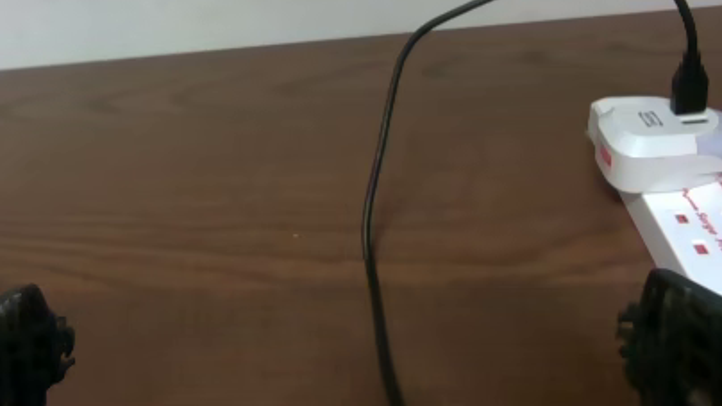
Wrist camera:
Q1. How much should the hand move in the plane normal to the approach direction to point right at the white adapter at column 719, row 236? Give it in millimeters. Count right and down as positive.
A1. (189, 98)

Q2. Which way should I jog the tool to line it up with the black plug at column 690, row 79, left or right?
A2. right

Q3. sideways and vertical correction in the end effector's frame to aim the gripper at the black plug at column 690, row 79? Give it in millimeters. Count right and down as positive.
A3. (192, 38)

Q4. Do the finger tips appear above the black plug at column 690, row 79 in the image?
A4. no

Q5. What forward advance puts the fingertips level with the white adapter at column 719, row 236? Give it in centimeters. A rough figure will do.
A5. 16

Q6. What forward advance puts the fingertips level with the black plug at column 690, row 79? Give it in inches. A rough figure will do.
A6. 9

